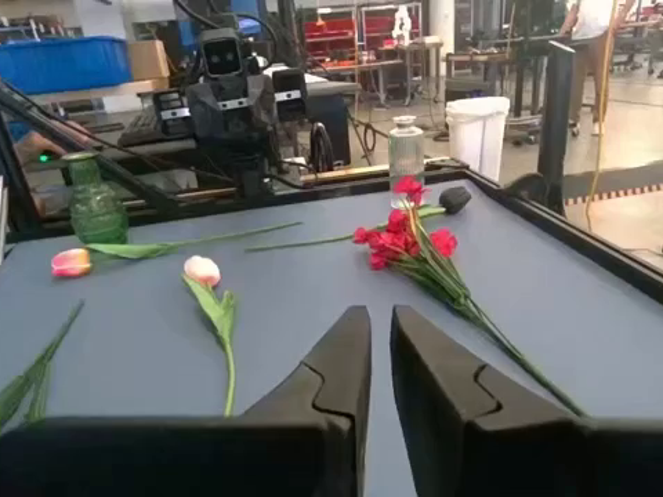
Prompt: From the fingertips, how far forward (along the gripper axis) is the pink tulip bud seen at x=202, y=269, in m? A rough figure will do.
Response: 0.32 metres.

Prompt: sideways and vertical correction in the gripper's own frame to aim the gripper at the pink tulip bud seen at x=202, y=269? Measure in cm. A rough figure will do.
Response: Left 15 centimetres and down 12 centimetres.

